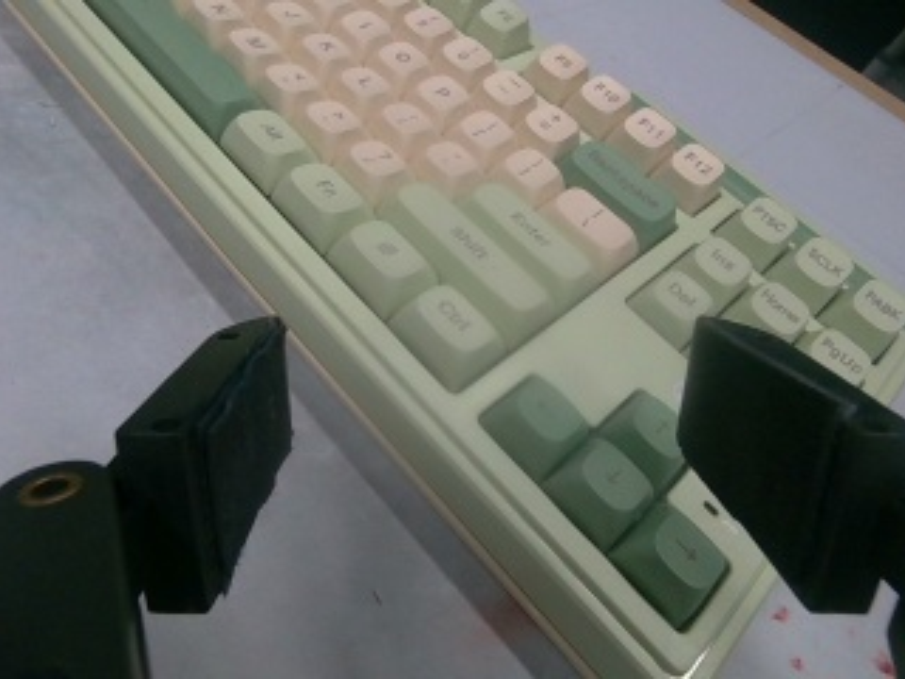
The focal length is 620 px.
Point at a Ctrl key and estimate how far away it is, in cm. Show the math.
Position in the image: (439, 326)
Edges: (415, 299), (483, 372)
Size in pixels = √((483 − 415)² + (372 − 299)²) = 100 px
Real size ≈ 2.2 cm
Distance from the camera = focal length × real size ÷ size in pixels = 620 × 2.2 ÷ 100 = 13.6 cm
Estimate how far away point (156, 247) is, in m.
0.164
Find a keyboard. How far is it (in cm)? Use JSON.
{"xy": [485, 227], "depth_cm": 16.2}
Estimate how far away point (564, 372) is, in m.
0.146
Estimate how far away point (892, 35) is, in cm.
130.8
